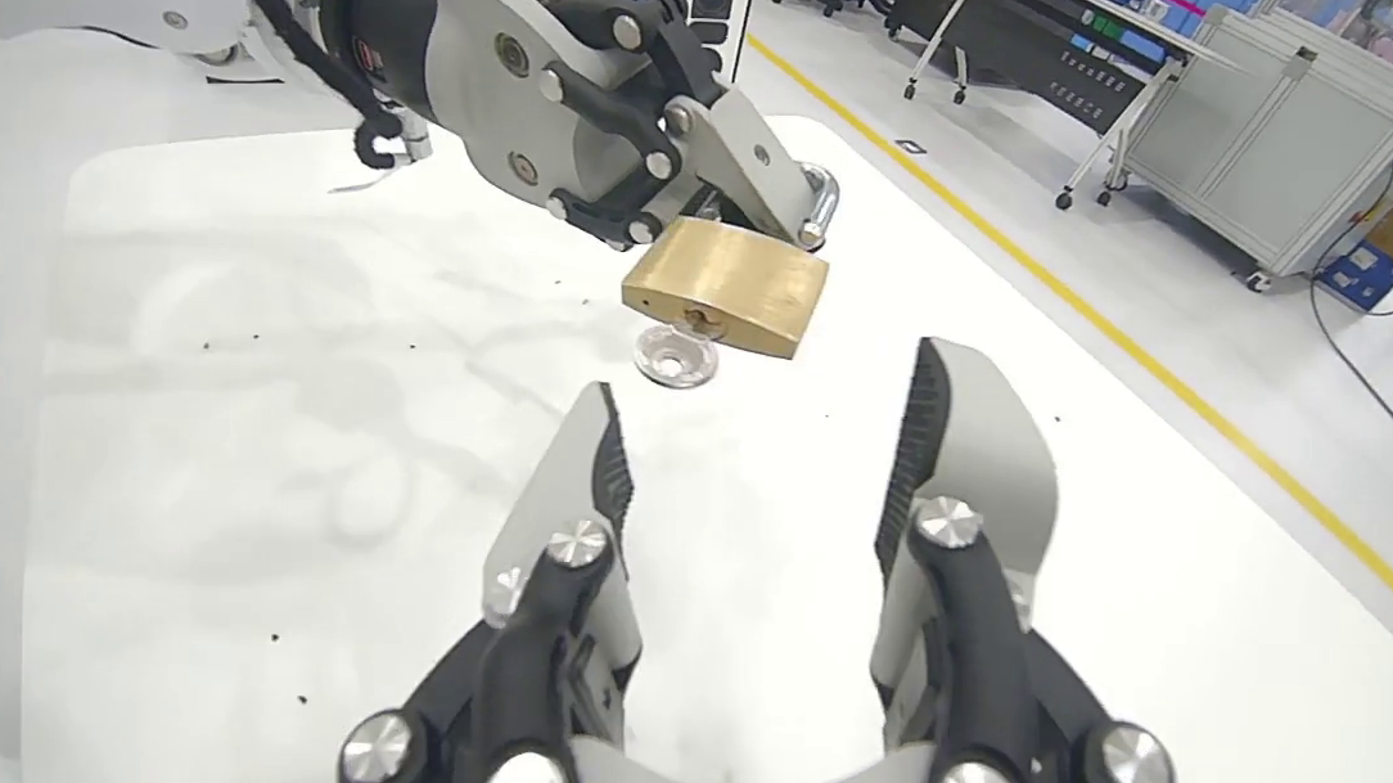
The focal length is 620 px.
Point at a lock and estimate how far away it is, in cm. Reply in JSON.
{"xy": [743, 288], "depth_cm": 15.7}
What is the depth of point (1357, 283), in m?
2.79
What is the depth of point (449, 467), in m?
0.28
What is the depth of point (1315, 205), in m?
2.40
